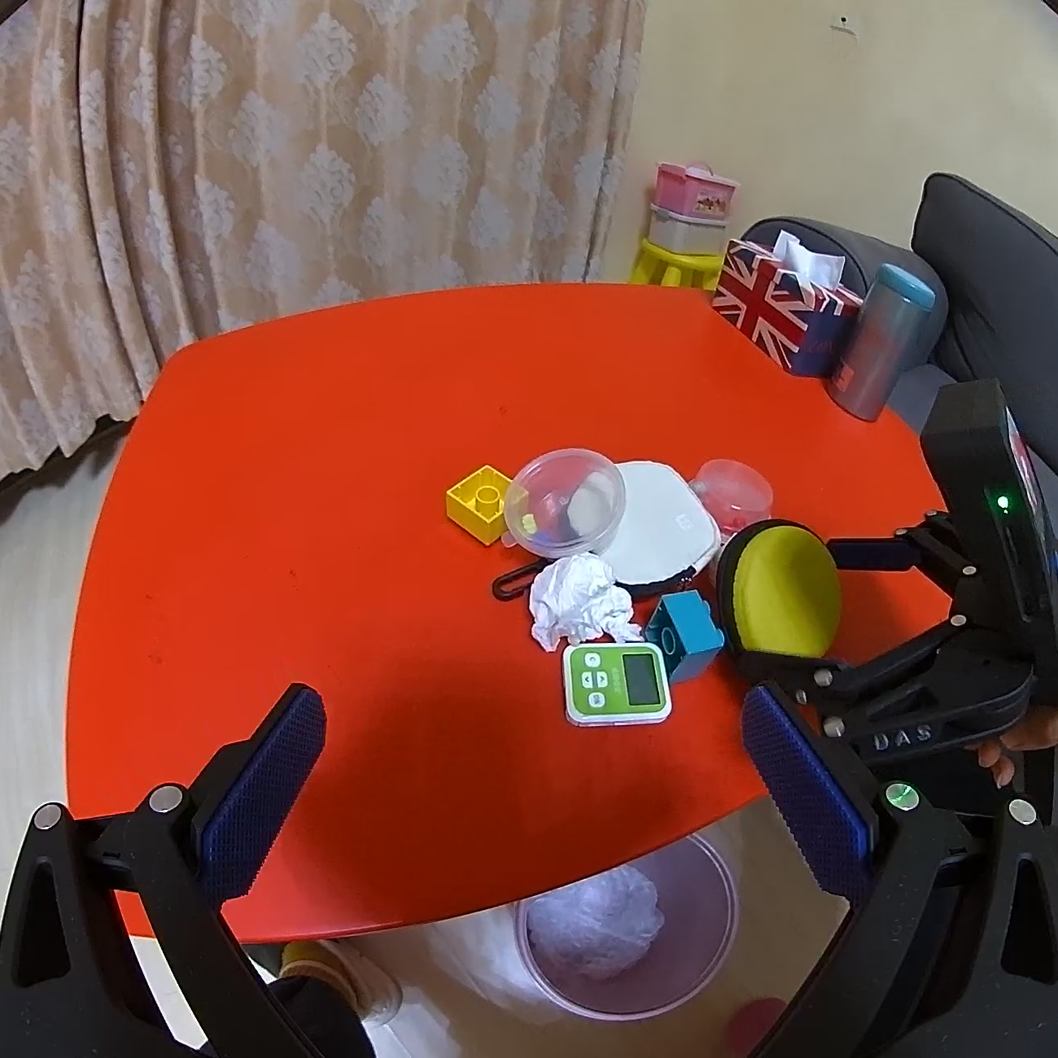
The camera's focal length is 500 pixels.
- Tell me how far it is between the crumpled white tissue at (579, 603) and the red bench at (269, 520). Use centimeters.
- 18.6 centimeters.
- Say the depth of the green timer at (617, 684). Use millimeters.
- 215 millimeters.
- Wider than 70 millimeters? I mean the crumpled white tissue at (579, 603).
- No.
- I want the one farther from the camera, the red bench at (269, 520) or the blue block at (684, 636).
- The red bench.
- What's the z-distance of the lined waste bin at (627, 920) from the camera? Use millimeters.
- 476 millimeters.
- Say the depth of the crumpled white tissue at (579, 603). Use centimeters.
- 22.0 centimeters.
